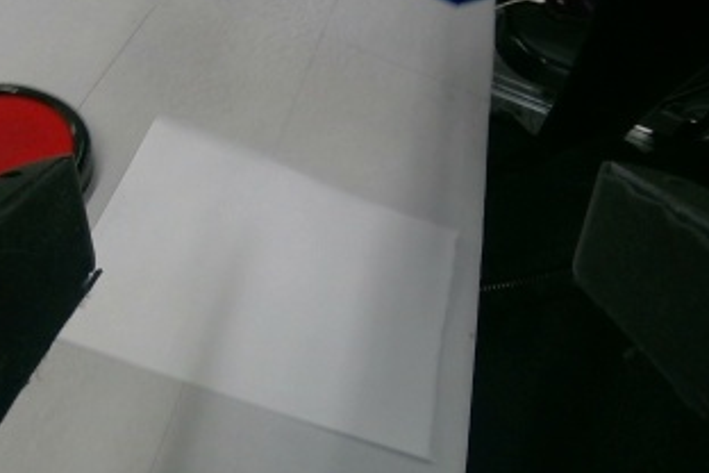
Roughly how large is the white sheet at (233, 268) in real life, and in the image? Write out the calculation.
True size ≈ 14.8 cm
Edges: (99, 224), (440, 337)
Apparent size = √((440 − 99)² + (337 − 224)²) = 359 px
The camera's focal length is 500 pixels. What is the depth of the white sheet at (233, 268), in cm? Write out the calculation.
Depth = focal length × true size / apparent size = 500 × 14.8 / 359 = 20.6 cm
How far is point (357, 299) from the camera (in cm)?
20.7
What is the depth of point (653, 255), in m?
0.06
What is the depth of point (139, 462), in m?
0.16
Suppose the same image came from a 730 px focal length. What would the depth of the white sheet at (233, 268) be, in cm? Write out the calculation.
Depth = focal length × true size / apparent size = 730 × 14.8 / 359 = 30.1 cm
